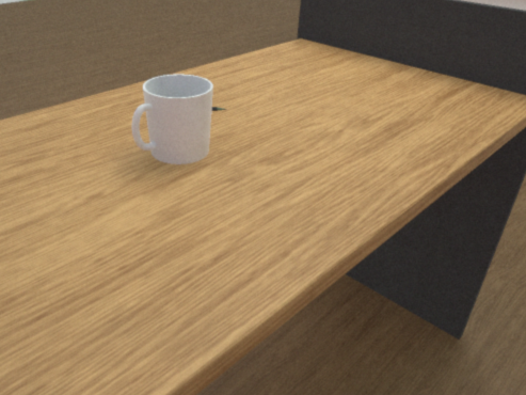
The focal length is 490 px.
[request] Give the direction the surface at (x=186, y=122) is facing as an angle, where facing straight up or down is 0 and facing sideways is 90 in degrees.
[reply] Approx. 87°.
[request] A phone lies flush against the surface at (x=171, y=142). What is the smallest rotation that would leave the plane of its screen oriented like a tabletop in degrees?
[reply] Approx. 86°.
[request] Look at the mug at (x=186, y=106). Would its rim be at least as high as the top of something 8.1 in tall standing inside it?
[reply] No.
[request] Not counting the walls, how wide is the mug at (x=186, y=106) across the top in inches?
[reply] Approx. 3.6 in.
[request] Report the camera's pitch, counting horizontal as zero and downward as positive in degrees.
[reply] Approx. 32°.
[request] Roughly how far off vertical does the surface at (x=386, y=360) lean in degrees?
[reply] Approx. 90°.
